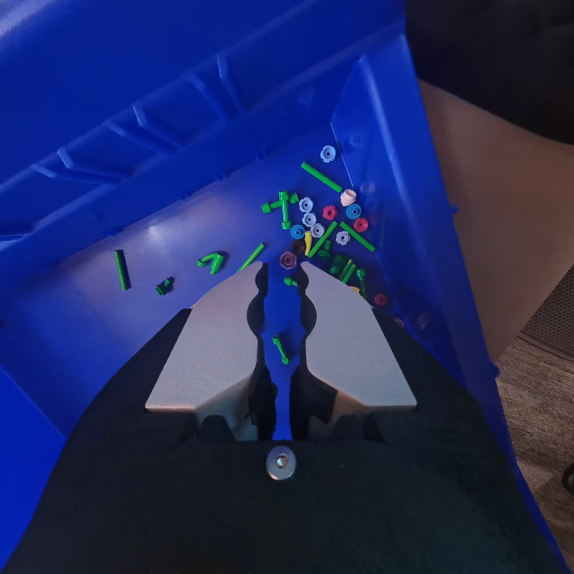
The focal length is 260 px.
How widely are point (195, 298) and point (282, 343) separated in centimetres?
6.1

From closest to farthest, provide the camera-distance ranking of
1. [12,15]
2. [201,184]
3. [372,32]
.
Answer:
[12,15] → [372,32] → [201,184]

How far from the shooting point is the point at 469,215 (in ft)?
0.46

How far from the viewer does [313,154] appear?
13.1 centimetres

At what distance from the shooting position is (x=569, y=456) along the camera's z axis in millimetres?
1108

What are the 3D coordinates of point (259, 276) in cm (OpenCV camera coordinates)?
(-1.2, -0.5, 11.4)

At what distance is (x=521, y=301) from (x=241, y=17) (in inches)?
7.44

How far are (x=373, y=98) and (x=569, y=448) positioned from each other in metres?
1.69

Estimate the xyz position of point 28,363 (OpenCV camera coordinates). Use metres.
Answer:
(-0.178, 0.052, 0.176)

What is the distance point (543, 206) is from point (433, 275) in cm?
9.4

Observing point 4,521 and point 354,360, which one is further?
point 4,521

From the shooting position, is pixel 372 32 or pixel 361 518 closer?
pixel 361 518

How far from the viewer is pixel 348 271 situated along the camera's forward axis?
146 mm

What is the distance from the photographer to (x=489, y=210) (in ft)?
0.46

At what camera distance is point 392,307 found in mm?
154

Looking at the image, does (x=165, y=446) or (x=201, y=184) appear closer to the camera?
(x=165, y=446)

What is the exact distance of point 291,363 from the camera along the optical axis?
170 millimetres

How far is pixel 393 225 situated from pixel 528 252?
0.313ft

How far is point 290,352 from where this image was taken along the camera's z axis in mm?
168

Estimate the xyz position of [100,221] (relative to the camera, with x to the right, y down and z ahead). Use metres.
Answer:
(-0.085, -0.030, 0.116)

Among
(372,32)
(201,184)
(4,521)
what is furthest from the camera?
(4,521)

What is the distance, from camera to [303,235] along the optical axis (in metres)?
0.14

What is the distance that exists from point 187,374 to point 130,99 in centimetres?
6.8
